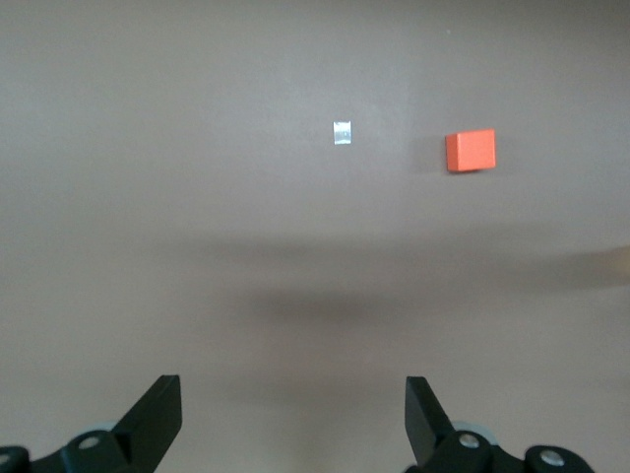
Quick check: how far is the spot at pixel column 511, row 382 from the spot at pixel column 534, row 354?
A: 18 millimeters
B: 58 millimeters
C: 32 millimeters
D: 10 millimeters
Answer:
B
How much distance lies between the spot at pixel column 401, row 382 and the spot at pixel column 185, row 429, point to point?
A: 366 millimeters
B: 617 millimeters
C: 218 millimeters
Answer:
A
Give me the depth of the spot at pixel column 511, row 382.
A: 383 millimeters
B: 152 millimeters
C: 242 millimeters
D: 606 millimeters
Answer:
D
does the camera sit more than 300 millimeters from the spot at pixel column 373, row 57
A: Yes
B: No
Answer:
A
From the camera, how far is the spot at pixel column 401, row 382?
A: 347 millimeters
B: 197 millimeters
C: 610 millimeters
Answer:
C
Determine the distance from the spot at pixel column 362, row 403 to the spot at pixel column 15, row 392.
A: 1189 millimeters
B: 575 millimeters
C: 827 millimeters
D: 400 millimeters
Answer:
B
